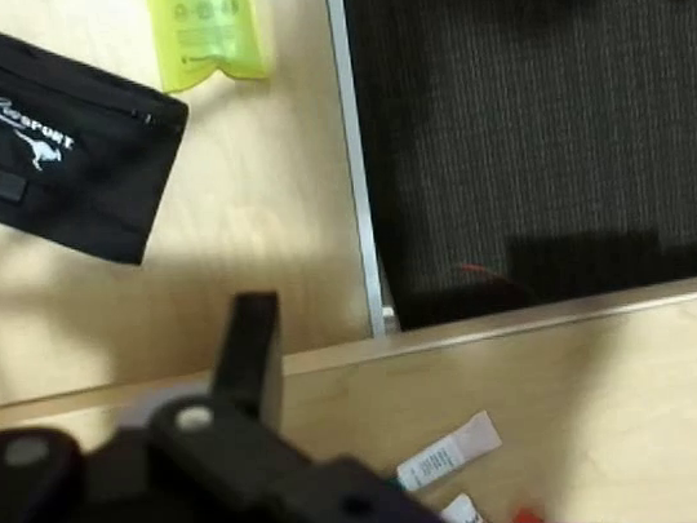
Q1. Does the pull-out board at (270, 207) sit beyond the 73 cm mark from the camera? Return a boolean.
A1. False

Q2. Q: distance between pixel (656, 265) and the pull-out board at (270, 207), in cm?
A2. Roughly 87.1 cm in a straight line.

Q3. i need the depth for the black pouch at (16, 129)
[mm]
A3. That's 528 mm.

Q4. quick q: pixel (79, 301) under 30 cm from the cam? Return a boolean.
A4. False

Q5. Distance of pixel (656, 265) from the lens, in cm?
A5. Estimated at 129.9 cm.

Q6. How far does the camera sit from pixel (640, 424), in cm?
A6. Maybe 54.6 cm.

